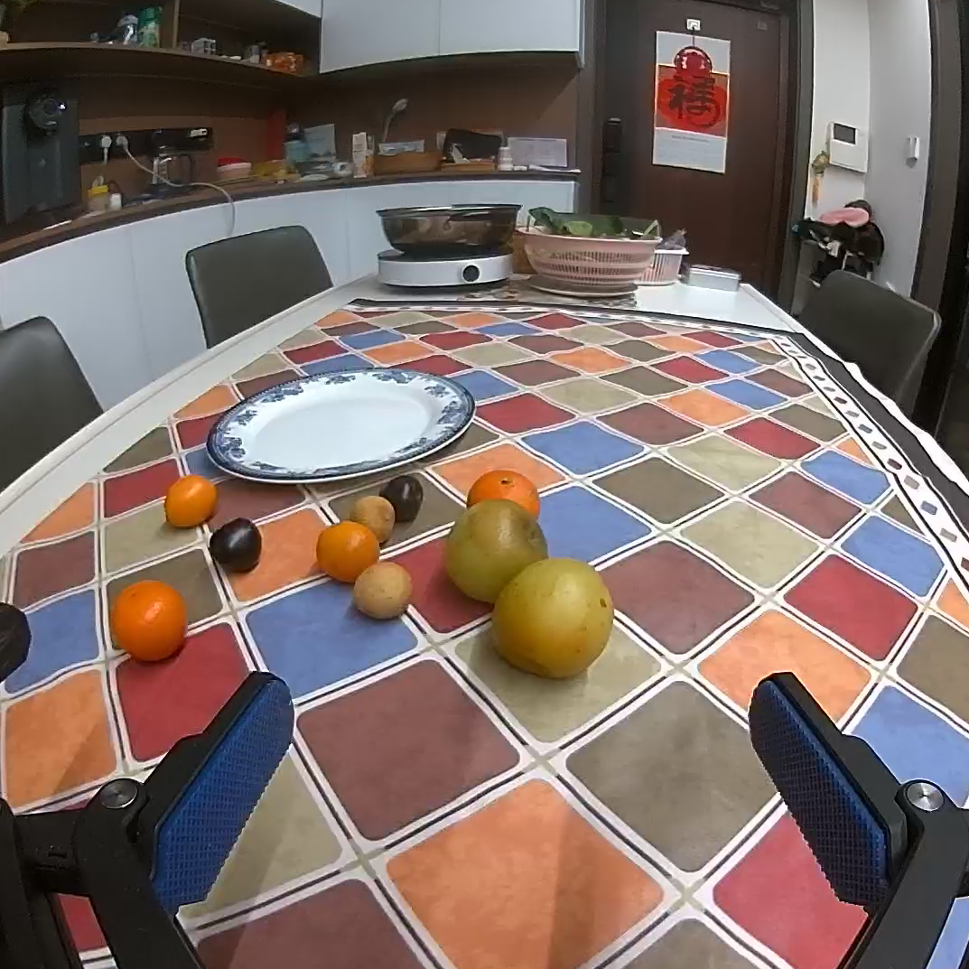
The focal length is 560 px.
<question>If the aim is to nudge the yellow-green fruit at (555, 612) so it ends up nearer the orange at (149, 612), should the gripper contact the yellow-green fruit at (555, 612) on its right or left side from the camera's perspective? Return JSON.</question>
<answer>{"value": "right"}</answer>
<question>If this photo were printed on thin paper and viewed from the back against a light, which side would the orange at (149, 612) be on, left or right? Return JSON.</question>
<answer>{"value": "right"}</answer>
